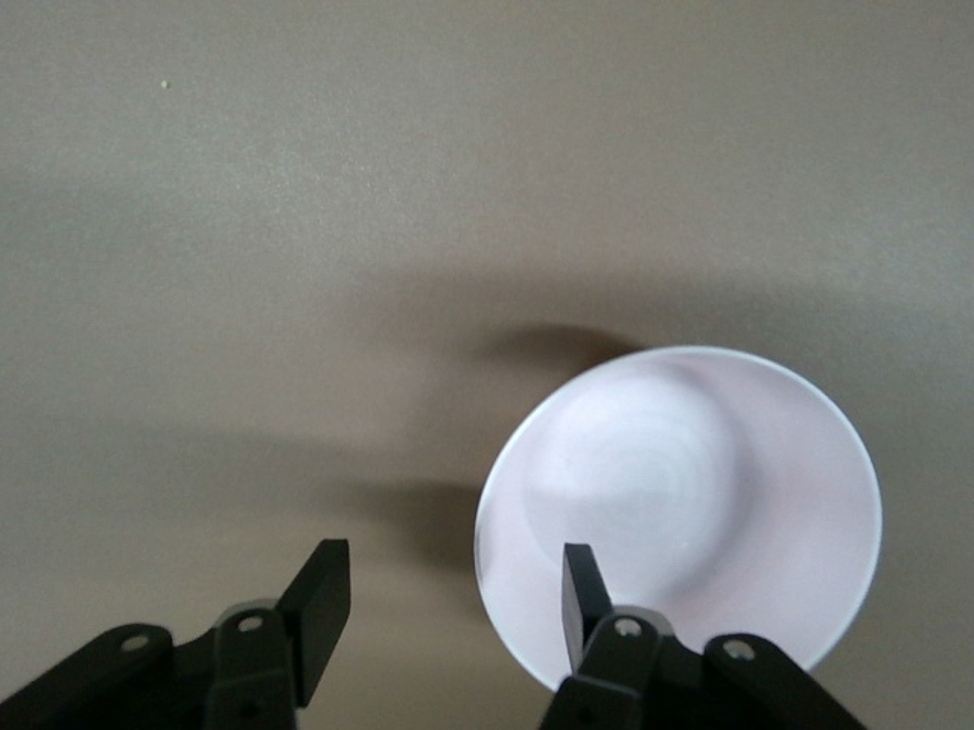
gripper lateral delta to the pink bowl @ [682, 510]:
right by 8 centimetres
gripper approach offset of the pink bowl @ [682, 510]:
5 centimetres
